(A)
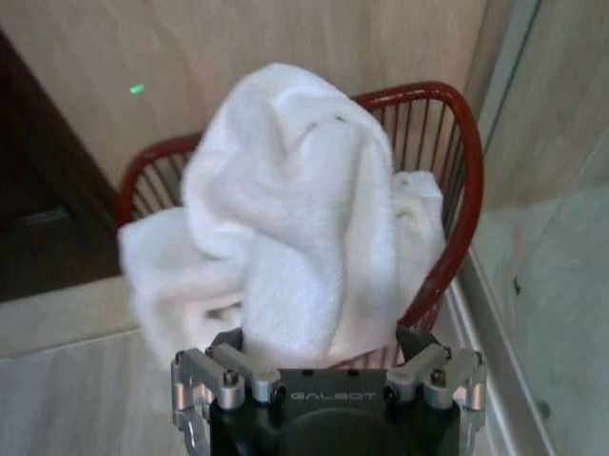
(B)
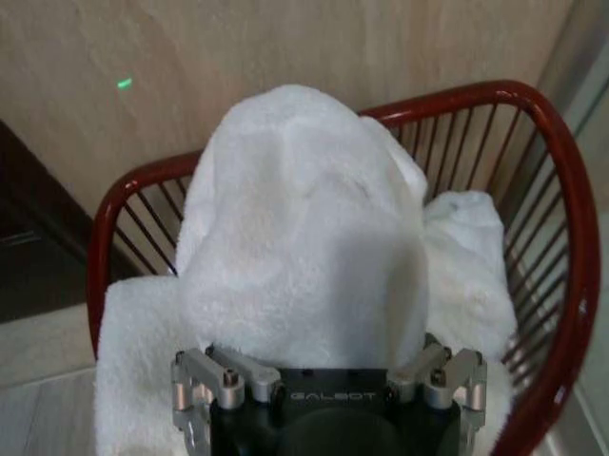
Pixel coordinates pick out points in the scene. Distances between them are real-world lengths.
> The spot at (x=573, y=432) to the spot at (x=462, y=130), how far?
Approximately 27.8 centimeters.
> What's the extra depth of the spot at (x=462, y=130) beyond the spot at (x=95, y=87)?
Approximately 4.9 centimeters.
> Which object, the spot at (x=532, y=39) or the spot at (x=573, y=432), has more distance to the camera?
The spot at (x=573, y=432).
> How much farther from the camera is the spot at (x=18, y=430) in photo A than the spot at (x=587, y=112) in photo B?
33.8 centimeters.
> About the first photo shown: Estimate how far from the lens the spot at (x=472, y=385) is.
Approximately 14.2 centimeters.
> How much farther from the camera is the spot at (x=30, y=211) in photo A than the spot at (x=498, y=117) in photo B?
28.1 centimeters.
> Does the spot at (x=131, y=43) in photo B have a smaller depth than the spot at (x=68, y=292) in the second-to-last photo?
Yes.
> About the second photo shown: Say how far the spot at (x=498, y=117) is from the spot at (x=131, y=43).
Approximately 32.8 centimeters.
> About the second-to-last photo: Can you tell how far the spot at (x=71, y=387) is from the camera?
Approximately 62.9 centimeters.
